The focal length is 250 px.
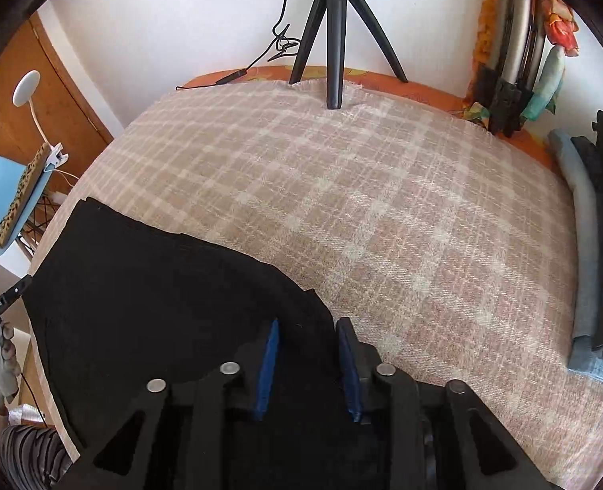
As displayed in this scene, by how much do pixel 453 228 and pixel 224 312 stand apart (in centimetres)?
16.2

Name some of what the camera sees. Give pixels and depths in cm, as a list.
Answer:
- pants (141, 301): 15.6 cm
- blanket (354, 181): 18.0 cm

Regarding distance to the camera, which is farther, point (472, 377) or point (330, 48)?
point (330, 48)

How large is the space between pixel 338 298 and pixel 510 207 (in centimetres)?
16.4

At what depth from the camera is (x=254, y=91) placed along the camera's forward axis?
29.8cm

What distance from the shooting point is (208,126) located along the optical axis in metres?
0.27

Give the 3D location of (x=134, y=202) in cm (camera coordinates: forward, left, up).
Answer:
(22.8, 18.9, 5.0)

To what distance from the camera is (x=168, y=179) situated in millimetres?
231

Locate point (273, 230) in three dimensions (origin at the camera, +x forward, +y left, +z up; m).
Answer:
(0.170, 0.019, 0.010)

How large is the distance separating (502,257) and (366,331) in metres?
0.11

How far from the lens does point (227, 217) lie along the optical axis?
0.18 m

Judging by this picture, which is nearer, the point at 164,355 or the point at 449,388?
the point at 449,388

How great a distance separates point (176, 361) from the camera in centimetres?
12.9

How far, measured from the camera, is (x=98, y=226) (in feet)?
0.71

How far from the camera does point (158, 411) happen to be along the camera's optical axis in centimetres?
5.1

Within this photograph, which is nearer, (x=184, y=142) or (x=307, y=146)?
(x=307, y=146)

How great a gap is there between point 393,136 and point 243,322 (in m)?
0.20

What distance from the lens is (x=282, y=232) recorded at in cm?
16.8
